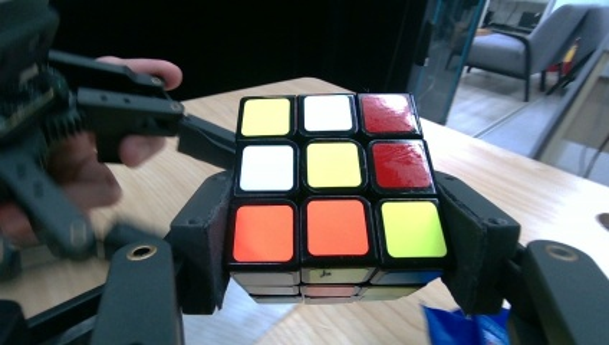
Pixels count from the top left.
Need the closer of the spot at pixel (504, 153) and the puzzle cube at (333, 194) to the camera. Answer in a sentence.
Of the spot at pixel (504, 153) and the puzzle cube at (333, 194), the camera is closer to the puzzle cube at (333, 194).
I'd like the distance from the camera to the spot at pixel (445, 180). Answer in a sentence.
Looking through the camera, the spot at pixel (445, 180) is about 9.2 centimeters away.
what is distance of the spot at pixel (566, 25) to the camera
Answer in a sentence.
The camera depth at the spot at pixel (566, 25) is 256.1 centimeters.
I'd like the distance from the camera to the spot at pixel (226, 76). Answer in a sentence.
Looking through the camera, the spot at pixel (226, 76) is about 120.7 centimeters away.
For this image, determine the depth of the spot at pixel (275, 331). Tell me briefly.
The depth of the spot at pixel (275, 331) is 19.9 centimeters.
How far is the spot at pixel (555, 115) from me, looking through this camera? Answer in a sentence.
In this image, the depth of the spot at pixel (555, 115) is roughly 136.3 centimeters.
